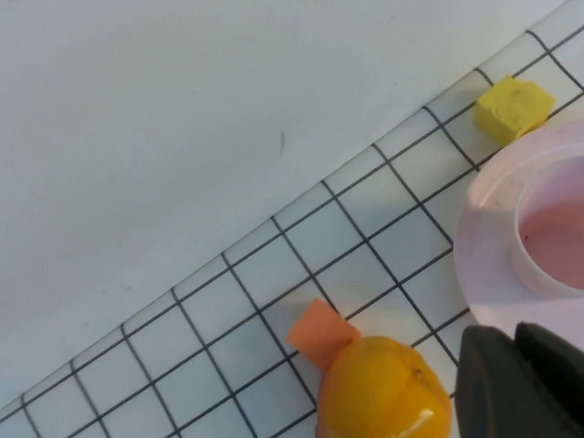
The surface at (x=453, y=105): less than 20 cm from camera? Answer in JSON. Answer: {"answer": false}
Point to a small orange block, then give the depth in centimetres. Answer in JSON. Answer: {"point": [321, 331], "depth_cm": 39}
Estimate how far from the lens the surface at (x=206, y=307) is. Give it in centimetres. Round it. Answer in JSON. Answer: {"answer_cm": 43}
